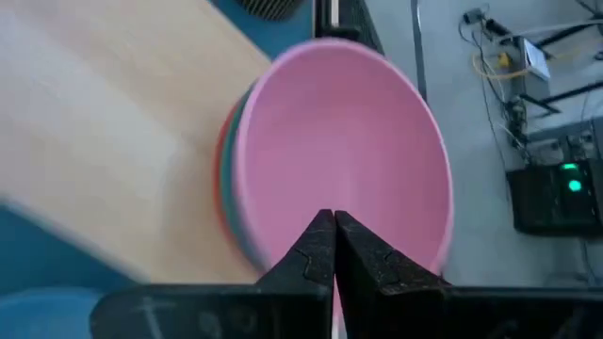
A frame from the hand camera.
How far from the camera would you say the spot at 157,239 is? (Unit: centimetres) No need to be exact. about 21 cm
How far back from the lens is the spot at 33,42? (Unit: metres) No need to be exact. about 0.19 m
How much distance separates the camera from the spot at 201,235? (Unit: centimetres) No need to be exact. about 22 cm
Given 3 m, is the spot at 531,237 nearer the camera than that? yes
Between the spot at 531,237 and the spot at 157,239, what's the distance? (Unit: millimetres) about 2724 mm
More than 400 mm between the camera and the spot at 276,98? no
